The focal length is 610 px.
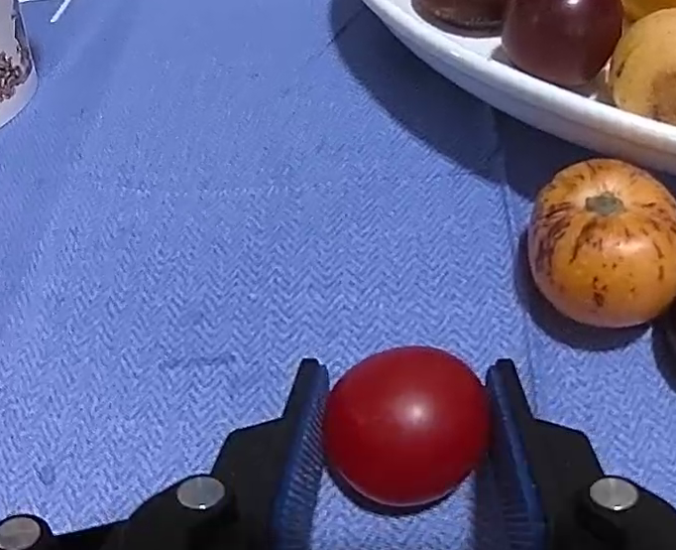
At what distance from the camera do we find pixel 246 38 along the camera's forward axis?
0.732 feet

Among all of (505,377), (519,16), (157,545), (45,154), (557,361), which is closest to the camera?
(157,545)

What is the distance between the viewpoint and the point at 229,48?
0.721 feet

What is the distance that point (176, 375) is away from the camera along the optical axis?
139mm

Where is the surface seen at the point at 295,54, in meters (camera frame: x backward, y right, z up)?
(-0.213, -0.017, 0.080)

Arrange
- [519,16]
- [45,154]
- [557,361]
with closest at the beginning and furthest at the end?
[557,361] → [519,16] → [45,154]

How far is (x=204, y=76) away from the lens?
209 mm

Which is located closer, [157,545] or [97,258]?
[157,545]

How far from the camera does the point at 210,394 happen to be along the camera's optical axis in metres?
0.136

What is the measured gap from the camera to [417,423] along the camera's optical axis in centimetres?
10.4

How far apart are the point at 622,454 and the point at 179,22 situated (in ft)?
0.745

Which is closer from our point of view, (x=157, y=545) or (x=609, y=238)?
(x=157, y=545)

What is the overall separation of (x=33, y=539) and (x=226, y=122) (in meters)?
0.148

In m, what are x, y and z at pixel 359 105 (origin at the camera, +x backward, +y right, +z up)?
(-0.192, 0.006, 0.054)

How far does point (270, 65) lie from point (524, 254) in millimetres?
117

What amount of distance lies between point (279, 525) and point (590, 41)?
0.493 ft

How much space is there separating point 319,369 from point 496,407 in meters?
0.035

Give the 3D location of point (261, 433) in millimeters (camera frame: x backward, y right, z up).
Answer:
(-102, -13, -27)

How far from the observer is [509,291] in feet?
0.481

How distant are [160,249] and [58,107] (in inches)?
3.60

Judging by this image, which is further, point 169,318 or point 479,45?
point 479,45

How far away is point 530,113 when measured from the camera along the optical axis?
0.148m

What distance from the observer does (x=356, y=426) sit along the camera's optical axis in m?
0.107
